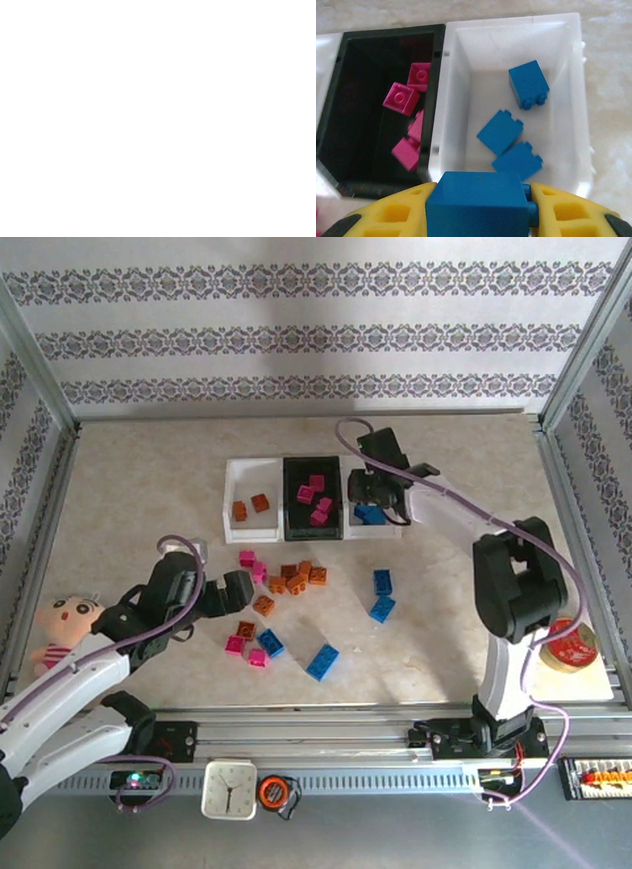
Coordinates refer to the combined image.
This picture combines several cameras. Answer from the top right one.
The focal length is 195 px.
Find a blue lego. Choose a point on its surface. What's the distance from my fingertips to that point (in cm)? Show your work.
Where the fingertips would meet: pixel (475, 194), depth ~ 9.3 cm
Blue lego: pixel (476, 204), depth ~ 6.3 cm
Ahead = object depth - fingertip depth = 6.3 - 9.3 = -3.0 cm
Right of the fingertips ~ 0.0 cm
Down from the fingertips ~ -0.8 cm
Straight-line distance = sqrt(ahead**2 + right**2 + down**2) = sqrt((-3.0)**2 + 0.0**2 + (-0.8)**2) = 3.1 cm
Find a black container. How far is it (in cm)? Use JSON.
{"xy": [390, 36], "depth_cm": 20.0}
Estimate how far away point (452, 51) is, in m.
0.179
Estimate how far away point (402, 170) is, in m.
0.241
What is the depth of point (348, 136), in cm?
21.2
